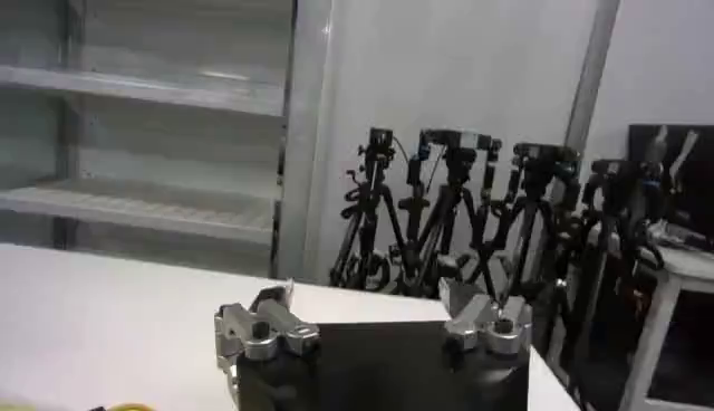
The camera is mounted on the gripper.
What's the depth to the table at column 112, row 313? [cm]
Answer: About 46.3 cm.
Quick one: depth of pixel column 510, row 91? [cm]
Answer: About 152.5 cm.
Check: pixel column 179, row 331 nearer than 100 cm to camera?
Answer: Yes.
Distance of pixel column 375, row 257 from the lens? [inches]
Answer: About 44.1 in.
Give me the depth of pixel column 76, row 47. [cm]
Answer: About 135.0 cm.
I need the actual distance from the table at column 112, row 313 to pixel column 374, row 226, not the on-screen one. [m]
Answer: About 0.709 m.
